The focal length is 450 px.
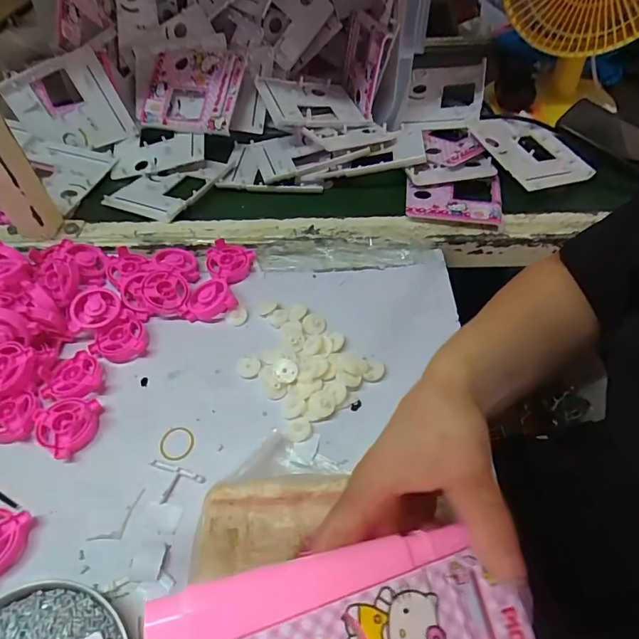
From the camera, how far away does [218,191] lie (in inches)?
23.56

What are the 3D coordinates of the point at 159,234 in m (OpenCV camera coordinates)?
(-0.194, -0.103, 0.544)

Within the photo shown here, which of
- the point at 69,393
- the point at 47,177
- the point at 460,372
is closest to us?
the point at 460,372

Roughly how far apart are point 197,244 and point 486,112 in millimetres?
440

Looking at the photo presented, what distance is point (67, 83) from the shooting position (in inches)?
24.52

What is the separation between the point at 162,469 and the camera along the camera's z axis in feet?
1.23

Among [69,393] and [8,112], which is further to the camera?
[8,112]

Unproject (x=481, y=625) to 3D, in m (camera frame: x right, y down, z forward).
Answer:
(0.070, 0.131, 0.194)

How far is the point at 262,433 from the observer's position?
0.40 m

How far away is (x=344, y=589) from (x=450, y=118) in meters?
0.63

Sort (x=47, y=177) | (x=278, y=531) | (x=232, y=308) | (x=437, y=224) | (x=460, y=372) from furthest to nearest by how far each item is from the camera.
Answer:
(x=47, y=177) → (x=437, y=224) → (x=232, y=308) → (x=278, y=531) → (x=460, y=372)

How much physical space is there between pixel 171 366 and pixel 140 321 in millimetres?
67

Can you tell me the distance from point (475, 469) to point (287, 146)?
0.56m

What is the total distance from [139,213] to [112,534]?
0.38 meters

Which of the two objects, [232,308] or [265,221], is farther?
[265,221]

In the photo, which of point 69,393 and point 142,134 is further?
point 142,134

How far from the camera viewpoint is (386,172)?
0.58 metres

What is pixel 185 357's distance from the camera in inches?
17.59

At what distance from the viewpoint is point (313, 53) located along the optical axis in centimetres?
69.5

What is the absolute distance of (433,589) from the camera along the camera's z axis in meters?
0.20

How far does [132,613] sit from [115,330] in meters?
0.25

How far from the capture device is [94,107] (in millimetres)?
646

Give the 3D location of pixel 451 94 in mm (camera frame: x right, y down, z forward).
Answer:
(197, -335, 672)
